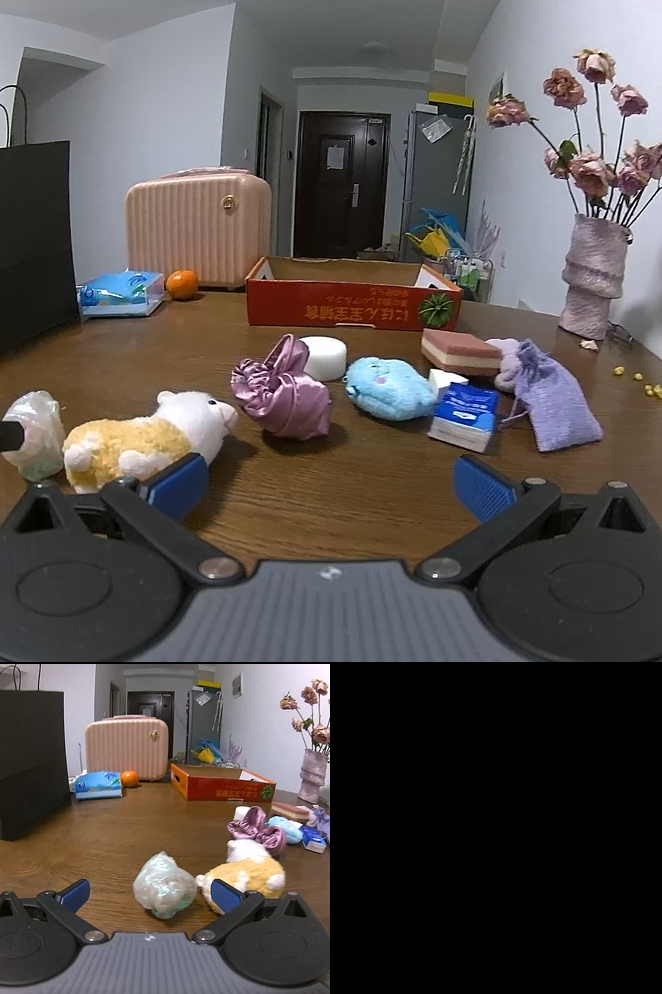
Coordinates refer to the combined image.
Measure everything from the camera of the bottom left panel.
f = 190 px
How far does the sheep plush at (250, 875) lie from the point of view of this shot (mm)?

188 millimeters

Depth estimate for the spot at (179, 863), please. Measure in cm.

28.2 centimeters

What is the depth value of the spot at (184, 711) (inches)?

162.3 inches

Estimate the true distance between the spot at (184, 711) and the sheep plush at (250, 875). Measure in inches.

195.6 inches

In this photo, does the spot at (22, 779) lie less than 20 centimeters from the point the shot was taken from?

No

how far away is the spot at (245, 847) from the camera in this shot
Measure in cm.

24.1 centimeters

